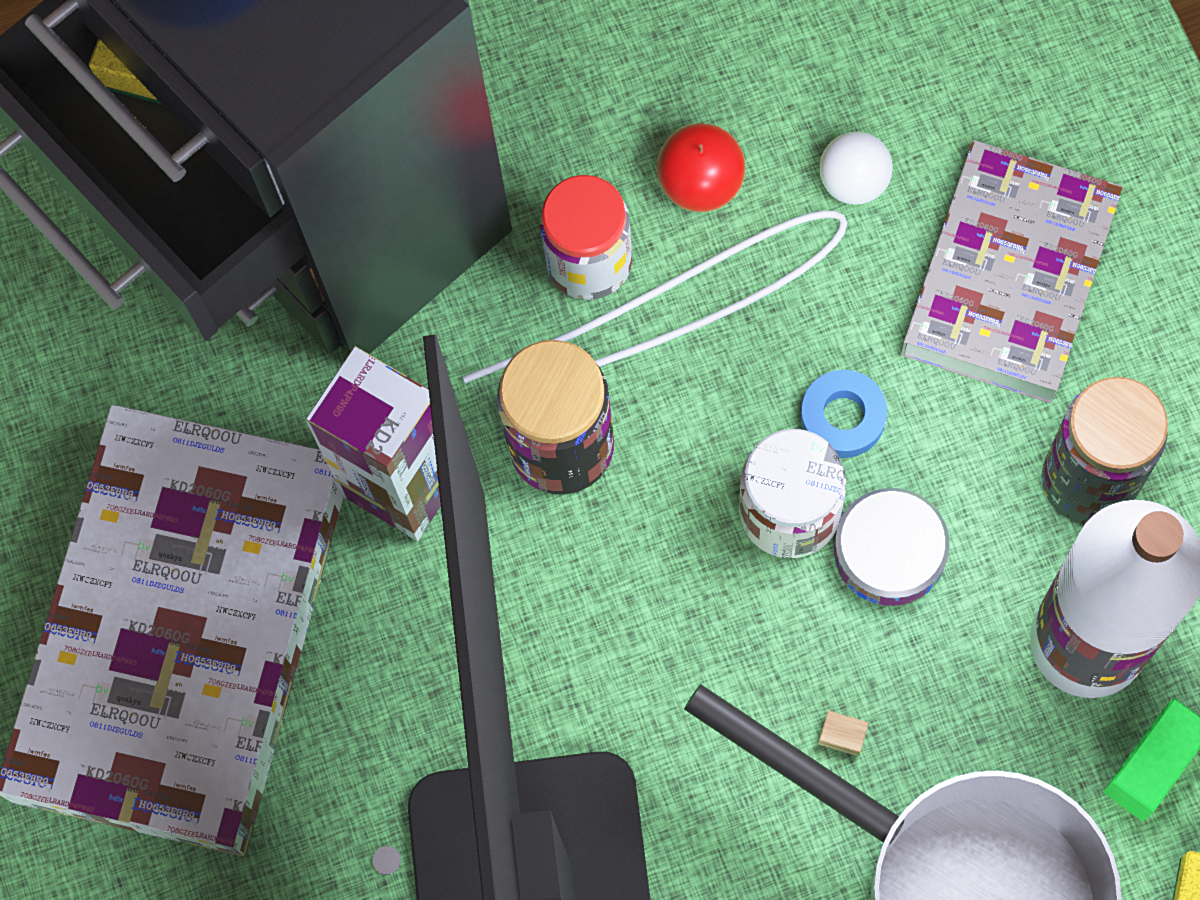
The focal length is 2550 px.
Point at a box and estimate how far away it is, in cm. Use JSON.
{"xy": [174, 631], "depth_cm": 188.7}
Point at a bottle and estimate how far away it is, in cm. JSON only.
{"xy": [1116, 598], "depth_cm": 166.5}
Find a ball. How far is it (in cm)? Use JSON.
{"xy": [856, 167], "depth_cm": 197.1}
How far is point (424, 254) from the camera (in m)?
1.925
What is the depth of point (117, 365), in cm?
200.5
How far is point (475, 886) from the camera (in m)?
1.867
